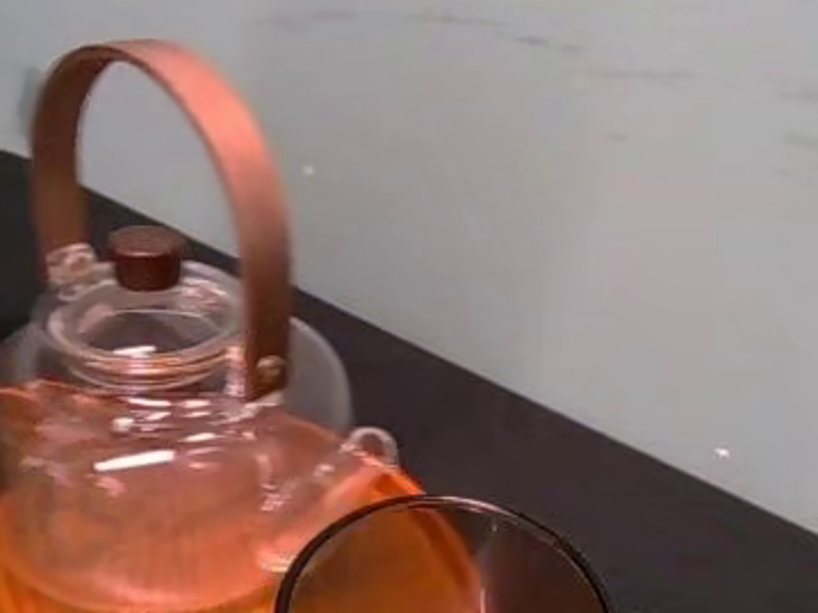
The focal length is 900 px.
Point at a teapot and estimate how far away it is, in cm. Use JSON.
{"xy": [162, 445], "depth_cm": 29.1}
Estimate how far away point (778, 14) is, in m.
0.351
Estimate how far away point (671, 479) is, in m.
0.427
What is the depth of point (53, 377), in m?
0.307
